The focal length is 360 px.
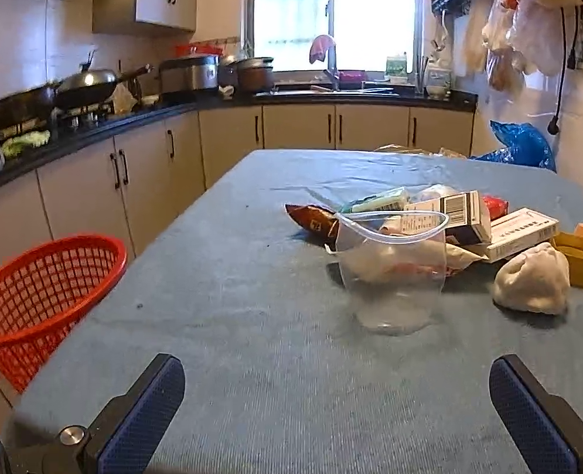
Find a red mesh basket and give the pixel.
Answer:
(41, 296)

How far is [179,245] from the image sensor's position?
0.36 m

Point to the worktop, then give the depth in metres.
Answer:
[282,449], 0.155 metres

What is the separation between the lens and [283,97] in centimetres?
171.7

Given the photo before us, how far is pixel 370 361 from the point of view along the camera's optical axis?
210 mm

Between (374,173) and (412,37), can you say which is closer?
(374,173)

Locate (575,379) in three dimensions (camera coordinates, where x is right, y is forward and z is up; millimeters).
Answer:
(181, 166, -92)

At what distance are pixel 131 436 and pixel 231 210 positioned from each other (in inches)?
15.15

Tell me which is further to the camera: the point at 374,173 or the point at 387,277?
the point at 374,173

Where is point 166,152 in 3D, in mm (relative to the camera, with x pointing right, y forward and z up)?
(-563, 1518, 378)

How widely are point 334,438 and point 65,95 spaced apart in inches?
60.35

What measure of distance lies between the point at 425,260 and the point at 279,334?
0.11m

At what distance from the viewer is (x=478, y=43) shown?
4.137 ft

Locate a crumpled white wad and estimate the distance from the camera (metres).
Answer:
(532, 280), 0.218 metres

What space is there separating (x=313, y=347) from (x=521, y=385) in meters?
0.16

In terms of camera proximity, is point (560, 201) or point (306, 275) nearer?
point (306, 275)

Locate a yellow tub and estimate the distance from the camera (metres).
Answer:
[582,258], 0.255 metres

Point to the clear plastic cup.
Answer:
[393,273]

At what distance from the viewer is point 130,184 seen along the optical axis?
1.26 m

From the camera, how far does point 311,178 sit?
0.57 meters

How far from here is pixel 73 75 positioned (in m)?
1.20

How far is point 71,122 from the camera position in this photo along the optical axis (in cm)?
105.9
